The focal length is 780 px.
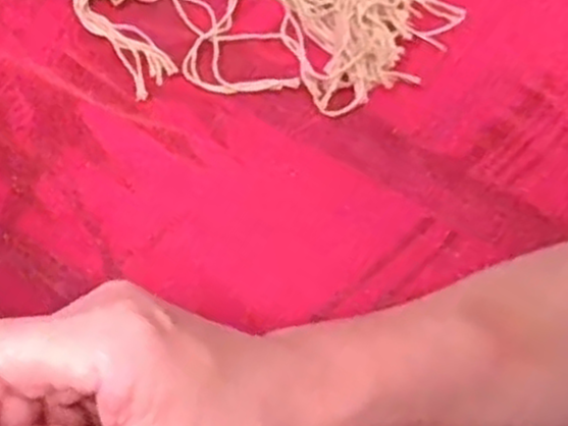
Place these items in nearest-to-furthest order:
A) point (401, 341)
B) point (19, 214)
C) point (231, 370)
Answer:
point (231, 370), point (401, 341), point (19, 214)

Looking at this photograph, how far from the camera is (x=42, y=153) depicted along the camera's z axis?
39.7 cm

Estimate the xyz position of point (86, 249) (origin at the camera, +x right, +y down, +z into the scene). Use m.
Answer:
(-0.096, 0.018, 0.372)

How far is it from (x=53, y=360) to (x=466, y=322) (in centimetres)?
15.1

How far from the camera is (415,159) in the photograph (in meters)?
0.42

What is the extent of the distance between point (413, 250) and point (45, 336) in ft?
0.67

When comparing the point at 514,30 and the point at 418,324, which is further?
the point at 514,30

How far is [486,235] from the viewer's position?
403 mm

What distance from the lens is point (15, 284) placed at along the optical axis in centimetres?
35.6

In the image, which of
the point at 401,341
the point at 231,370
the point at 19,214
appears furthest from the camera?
the point at 19,214

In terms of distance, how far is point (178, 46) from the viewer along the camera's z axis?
44.4cm

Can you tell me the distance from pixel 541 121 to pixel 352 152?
4.10 inches

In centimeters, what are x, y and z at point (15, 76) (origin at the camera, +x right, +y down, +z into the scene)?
(-15.3, -7.8, 42.6)

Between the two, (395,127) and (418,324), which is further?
(395,127)

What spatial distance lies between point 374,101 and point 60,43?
0.18 meters

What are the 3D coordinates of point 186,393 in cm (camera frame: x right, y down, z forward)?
(-3.2, 5.7, 25.3)

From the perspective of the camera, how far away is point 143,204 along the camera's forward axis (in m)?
0.39

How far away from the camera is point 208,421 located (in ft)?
0.85

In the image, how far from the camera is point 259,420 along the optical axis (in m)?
0.27

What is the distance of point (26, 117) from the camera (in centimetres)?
41.0

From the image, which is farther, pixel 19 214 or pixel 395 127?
pixel 395 127

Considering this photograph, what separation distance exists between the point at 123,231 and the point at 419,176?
0.508ft

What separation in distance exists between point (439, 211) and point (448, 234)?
1.4cm
